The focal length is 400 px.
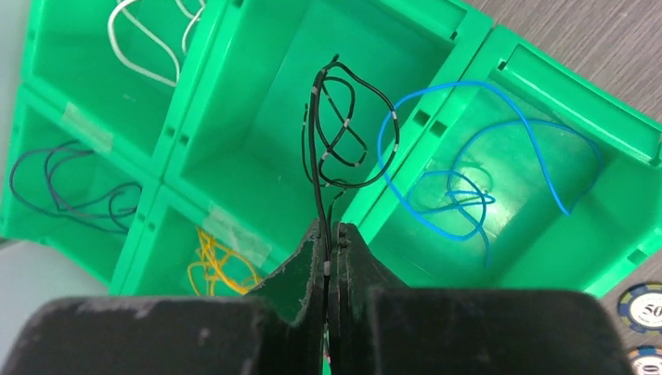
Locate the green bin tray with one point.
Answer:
(432,47)

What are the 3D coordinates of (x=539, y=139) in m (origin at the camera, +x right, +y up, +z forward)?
(0.134, 0.031, 0.252)

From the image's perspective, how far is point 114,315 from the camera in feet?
0.11

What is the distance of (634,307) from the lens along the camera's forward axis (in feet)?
0.88

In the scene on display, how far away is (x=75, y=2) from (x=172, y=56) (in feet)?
0.23

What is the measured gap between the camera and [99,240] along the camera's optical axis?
388 millimetres

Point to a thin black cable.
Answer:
(346, 133)

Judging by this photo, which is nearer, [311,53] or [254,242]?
[254,242]

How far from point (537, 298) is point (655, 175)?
0.22 m

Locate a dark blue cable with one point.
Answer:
(48, 173)

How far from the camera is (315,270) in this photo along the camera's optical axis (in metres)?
0.09

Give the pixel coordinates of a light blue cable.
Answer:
(470, 196)

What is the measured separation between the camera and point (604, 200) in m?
0.23

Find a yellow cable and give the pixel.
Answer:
(214, 270)

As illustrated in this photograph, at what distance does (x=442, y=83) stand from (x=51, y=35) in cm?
24.9

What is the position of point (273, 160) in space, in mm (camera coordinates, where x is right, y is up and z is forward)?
(-45, 22, 317)

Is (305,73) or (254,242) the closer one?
(254,242)

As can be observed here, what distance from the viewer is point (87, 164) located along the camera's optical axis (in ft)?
1.18

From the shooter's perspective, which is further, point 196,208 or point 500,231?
point 500,231

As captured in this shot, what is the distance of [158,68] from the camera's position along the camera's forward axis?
0.32 meters

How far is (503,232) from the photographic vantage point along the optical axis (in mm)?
280

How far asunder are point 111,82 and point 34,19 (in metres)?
0.06
